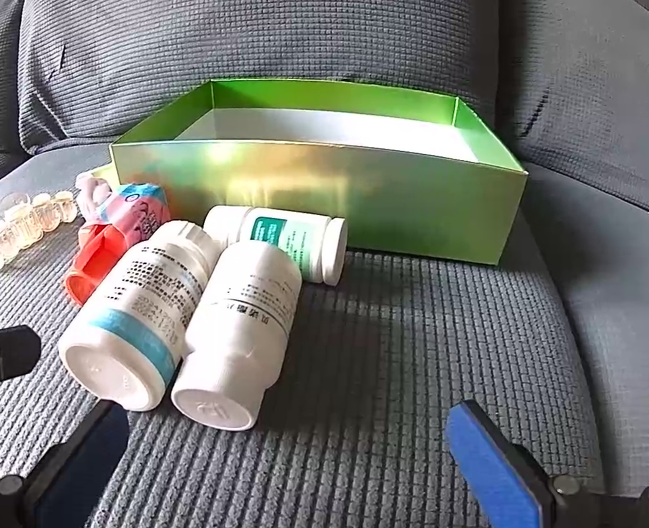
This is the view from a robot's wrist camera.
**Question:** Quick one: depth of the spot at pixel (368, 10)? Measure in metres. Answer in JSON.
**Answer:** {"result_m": 0.339}

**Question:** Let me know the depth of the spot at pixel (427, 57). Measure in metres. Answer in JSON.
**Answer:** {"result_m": 0.362}

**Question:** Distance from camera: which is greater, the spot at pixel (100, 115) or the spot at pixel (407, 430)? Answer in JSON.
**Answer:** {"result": "spot at pixel (100, 115)"}

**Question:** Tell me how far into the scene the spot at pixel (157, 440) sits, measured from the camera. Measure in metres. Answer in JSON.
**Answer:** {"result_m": 0.150}

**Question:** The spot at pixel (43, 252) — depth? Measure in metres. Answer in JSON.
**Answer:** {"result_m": 0.257}

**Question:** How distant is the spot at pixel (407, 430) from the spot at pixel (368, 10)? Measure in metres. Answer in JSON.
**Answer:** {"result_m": 0.390}

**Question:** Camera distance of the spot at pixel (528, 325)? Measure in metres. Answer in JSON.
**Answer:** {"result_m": 0.218}

